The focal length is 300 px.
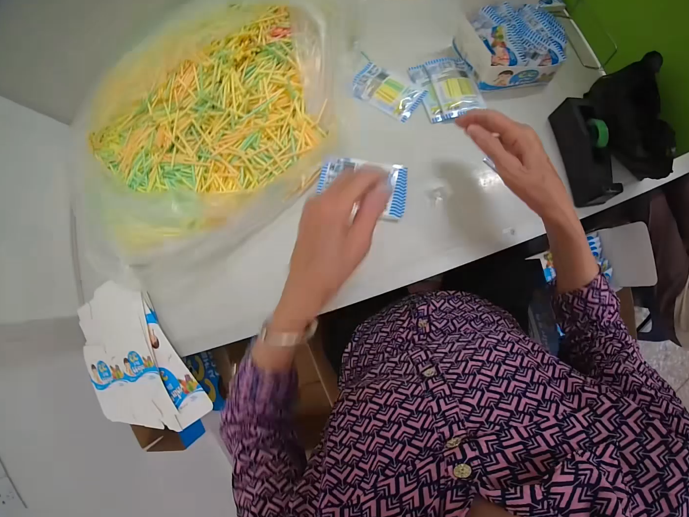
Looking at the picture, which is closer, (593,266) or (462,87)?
(593,266)

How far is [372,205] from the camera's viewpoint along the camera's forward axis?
0.256m

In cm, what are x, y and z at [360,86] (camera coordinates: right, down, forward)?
(1.8, -25.5, 39.6)

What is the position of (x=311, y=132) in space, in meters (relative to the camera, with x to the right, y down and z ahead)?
(-0.047, -0.170, 0.382)

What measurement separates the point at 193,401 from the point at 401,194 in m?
0.456

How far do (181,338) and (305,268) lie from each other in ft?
1.075

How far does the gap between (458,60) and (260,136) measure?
1.037 ft

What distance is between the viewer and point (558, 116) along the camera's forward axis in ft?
1.058

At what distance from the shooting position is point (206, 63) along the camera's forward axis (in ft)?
1.109

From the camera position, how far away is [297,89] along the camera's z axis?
374 millimetres

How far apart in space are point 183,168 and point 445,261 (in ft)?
1.253

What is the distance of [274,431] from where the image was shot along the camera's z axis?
10.78 inches

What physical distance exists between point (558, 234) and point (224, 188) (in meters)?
0.405

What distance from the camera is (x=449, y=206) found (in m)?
0.379

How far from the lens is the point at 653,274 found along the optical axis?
1.218 ft

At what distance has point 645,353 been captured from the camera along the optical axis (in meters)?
0.777

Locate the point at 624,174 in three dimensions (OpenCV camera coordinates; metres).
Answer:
(0.459, -0.144, 0.323)

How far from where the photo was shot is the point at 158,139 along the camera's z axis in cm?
36.0

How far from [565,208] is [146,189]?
52.4 cm

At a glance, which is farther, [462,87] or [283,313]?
[462,87]
